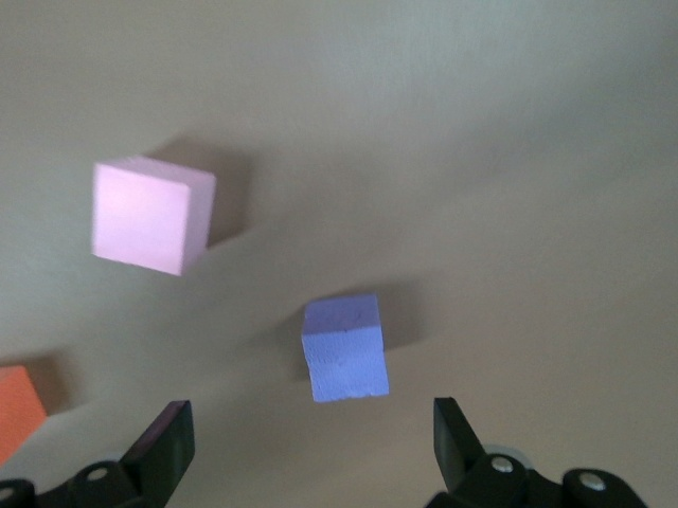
**What's the range from the camera to the surface at <517, 432>? Answer in a sentence.**
I'd say 39.6 centimetres.

**which is nearer, the surface at <95, 70> or the surface at <264, 415>
Answer in a sentence.**
The surface at <95, 70> is nearer.

**Compute the depth of the surface at <432, 185> in camera coordinates. Tell me briefly.**
Depth: 31.9 centimetres.

**Looking at this photo, is the surface at <432, 357> farther from the camera than the surface at <625, 36>? Return a boolean.**
true

**Distance of the surface at <229, 262> from the lens? Answer in a sentence.**
That's 34.0 centimetres.

**How far is the surface at <264, 415> from the surface at <625, 36>? Tell me briefly.**
42.3 centimetres

**dist the surface at <229, 262> to the surface at <517, 432>? Answer in a sentence.**
My estimate is 31.7 centimetres.

